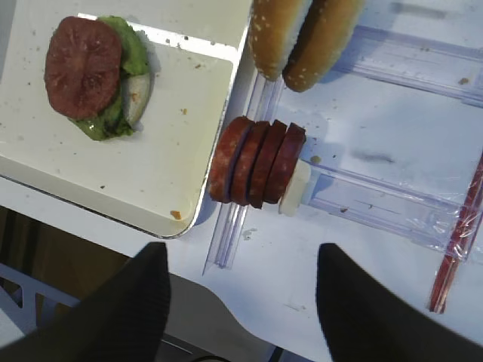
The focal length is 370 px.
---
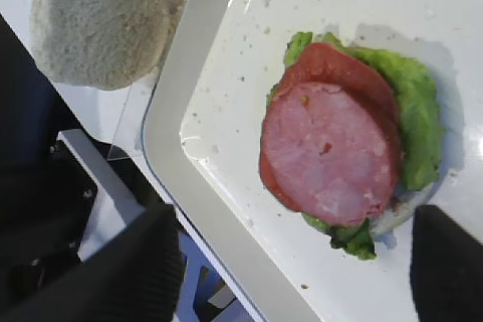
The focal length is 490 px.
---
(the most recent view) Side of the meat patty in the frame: right.
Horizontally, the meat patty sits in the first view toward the left.
